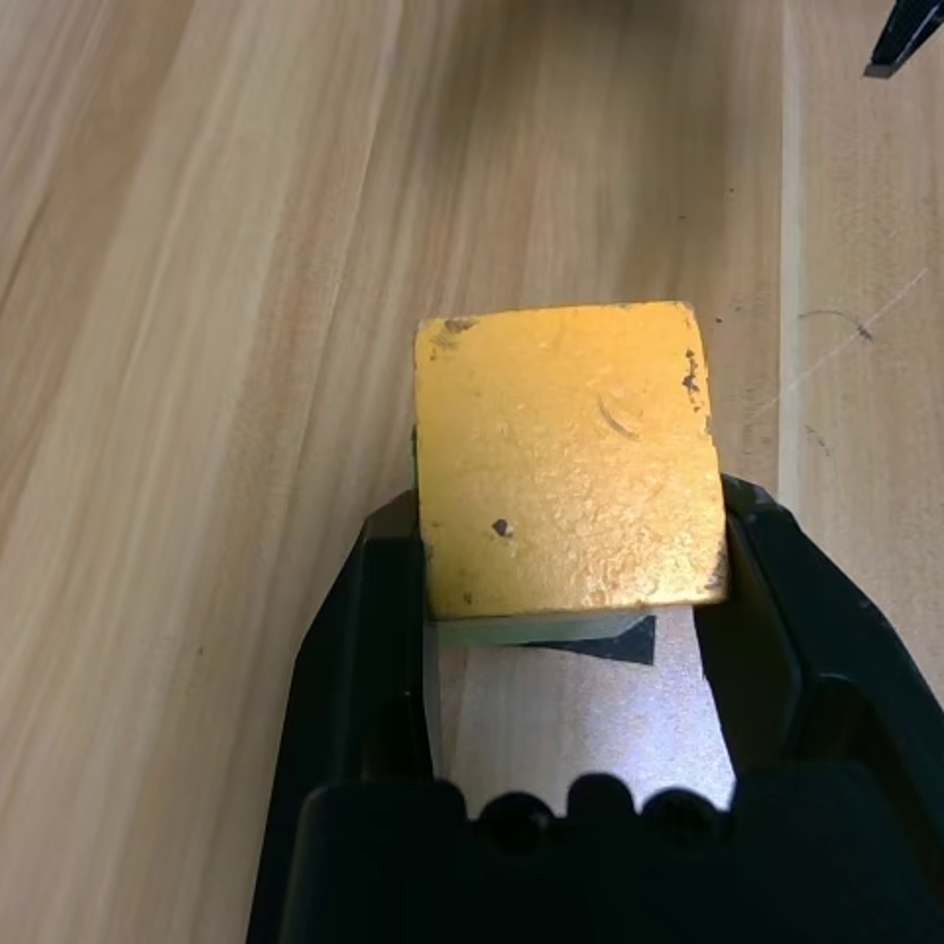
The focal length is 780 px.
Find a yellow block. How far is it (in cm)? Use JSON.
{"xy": [565, 453], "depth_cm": 10.9}
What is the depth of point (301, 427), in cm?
23.4
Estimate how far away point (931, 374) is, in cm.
23.2
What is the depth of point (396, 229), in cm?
25.6
